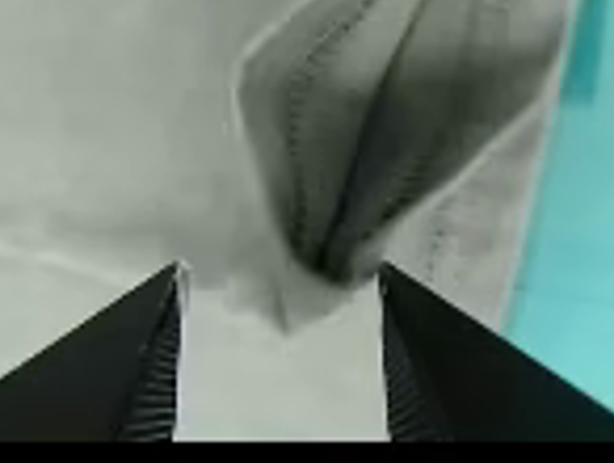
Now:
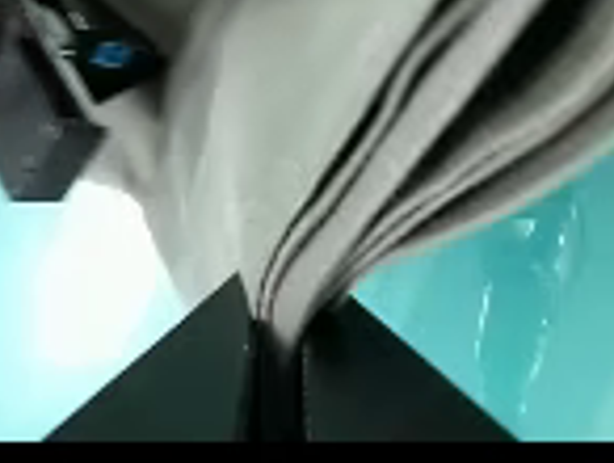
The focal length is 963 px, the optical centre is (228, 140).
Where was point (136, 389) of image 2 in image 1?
on the gripper
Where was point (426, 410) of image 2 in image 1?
on the gripper
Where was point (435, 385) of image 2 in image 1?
on the gripper
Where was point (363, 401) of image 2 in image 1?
on the gripper
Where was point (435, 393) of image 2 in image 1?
on the gripper
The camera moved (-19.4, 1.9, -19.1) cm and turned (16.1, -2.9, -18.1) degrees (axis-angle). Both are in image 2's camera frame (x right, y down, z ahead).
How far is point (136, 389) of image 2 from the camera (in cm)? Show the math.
Match in image 1: it moves with the camera, so can't triangulate
Estimated depth ≈ 12.0 cm
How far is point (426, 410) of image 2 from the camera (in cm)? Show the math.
Match in image 1: it moves with the camera, so can't triangulate
Estimated depth ≈ 11.3 cm
